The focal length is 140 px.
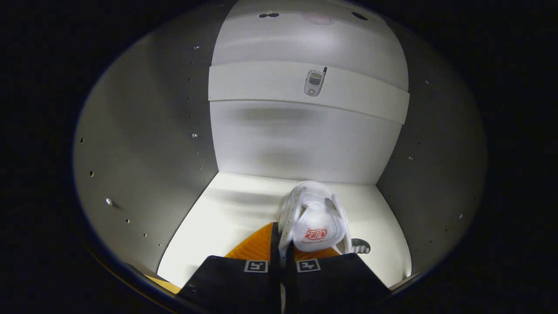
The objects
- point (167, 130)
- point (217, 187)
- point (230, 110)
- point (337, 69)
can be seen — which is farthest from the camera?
point (217, 187)

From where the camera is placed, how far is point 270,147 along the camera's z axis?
9.01 inches

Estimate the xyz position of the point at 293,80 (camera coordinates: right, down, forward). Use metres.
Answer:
(0.015, -0.130, 0.165)

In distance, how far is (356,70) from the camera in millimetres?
144

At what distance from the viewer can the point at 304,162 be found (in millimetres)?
241

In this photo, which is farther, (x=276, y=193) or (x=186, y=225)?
(x=276, y=193)

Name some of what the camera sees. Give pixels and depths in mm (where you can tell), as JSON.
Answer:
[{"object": "shoe cabinet", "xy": [143, 183]}, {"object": "cabinet floor", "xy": [227, 218], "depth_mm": 178}]

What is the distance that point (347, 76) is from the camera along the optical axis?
0.153 metres

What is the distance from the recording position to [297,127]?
0.206 metres

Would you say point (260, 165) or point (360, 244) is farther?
point (260, 165)

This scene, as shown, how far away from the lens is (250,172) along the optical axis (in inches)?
10.38

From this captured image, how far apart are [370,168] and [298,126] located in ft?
0.549

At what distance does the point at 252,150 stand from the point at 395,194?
10.77 inches

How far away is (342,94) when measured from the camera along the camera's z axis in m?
0.171

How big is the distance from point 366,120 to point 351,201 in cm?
16.0

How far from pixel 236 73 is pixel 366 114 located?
20.7 cm

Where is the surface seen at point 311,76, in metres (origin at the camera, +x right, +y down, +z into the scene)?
(0.040, -0.135, 0.161)

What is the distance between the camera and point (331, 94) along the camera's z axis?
0.565 ft
